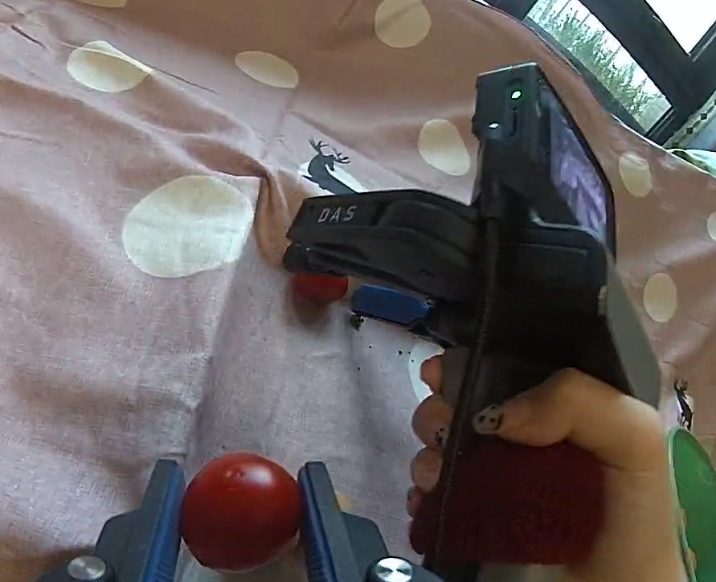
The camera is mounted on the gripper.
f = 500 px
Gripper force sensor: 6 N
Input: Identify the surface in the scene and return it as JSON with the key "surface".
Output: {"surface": "pinkish patterned cloth"}
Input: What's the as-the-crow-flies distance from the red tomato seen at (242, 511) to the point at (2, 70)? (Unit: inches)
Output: 12.6
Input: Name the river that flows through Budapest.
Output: The Danube
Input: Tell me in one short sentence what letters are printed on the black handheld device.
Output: The letters "DAS" are printed on it.
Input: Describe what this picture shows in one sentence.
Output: A gripper holds a round red tomato while a person's hand grips a black handheld device near another red object, all over a patterned cloth.
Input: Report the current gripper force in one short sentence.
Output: The gripper force is 6 N.
